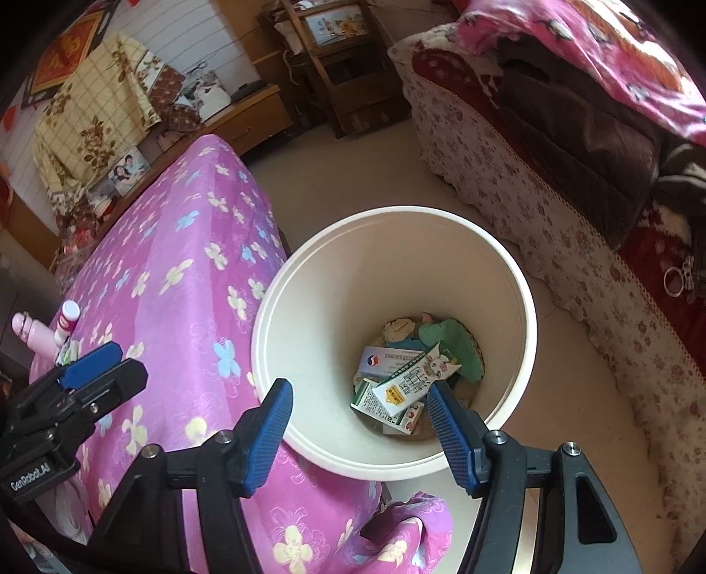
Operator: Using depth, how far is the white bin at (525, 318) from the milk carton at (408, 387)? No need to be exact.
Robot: Around 218 millimeters.
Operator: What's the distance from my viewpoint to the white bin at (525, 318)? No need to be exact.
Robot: Around 187 millimeters.
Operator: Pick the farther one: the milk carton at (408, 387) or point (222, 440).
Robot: The milk carton at (408, 387).
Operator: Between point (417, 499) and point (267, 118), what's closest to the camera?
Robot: Point (417, 499).
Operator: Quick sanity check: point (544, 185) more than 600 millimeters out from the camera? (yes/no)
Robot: No.
